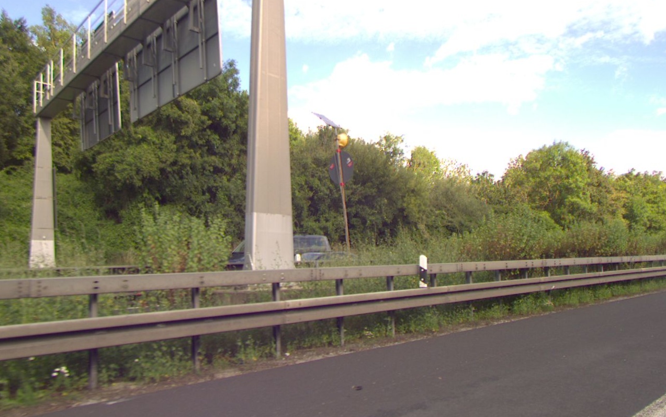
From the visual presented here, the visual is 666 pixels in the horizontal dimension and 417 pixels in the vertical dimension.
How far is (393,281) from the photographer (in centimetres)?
938

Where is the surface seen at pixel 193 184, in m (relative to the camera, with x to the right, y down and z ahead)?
(-7.83, -1.29, 28.62)

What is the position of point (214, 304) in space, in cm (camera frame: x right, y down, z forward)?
(-160, 125, 684)

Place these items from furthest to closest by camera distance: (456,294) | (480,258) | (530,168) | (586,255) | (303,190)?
(530,168) → (303,190) → (586,255) → (480,258) → (456,294)

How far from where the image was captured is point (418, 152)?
76529 millimetres

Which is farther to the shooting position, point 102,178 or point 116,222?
point 116,222

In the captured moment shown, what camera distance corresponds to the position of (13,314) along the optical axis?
5.30 metres

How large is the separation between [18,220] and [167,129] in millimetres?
8484

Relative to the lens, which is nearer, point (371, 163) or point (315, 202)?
point (315, 202)

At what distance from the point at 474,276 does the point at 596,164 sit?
61.8 metres

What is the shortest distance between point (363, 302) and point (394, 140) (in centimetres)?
6286

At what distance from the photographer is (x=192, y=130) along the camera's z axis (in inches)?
1075

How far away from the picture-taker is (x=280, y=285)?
7432 millimetres

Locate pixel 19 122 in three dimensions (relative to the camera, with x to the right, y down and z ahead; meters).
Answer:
(-23.78, -6.28, 37.47)

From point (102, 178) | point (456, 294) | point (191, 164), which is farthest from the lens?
point (191, 164)

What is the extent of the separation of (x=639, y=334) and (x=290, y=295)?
5.72 metres

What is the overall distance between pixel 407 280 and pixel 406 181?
3008cm

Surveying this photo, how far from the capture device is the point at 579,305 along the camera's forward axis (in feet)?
44.9

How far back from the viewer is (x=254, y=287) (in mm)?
8282

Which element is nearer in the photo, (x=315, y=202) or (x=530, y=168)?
(x=315, y=202)

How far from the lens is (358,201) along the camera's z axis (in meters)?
37.4

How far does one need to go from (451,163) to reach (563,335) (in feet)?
248

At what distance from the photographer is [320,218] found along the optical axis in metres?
35.1
